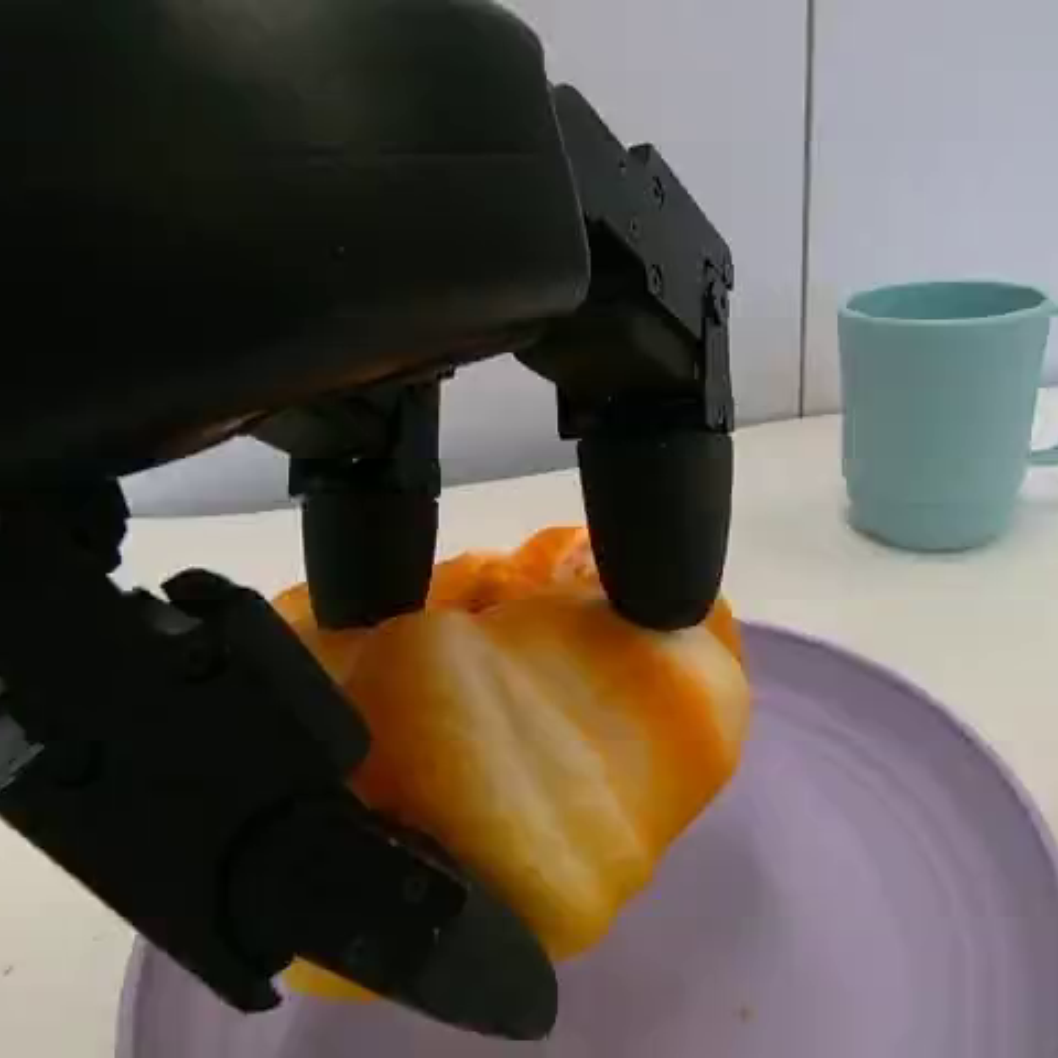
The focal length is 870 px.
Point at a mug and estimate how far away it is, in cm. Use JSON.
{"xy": [940, 358], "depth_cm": 30.3}
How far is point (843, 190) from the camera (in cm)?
43.7
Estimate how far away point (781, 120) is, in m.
0.416
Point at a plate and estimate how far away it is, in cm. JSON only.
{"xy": [867, 902], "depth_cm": 19.8}
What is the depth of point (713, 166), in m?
0.423
